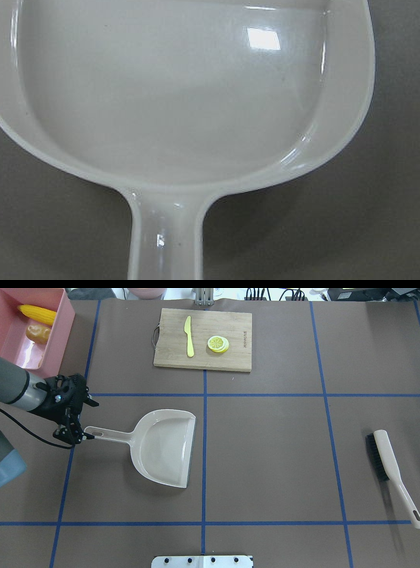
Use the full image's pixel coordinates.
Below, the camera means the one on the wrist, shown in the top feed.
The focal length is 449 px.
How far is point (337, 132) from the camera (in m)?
0.245
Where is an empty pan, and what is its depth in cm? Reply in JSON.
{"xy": [177, 87], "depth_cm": 27.0}
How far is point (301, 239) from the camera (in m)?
0.252
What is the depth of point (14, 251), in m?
0.246
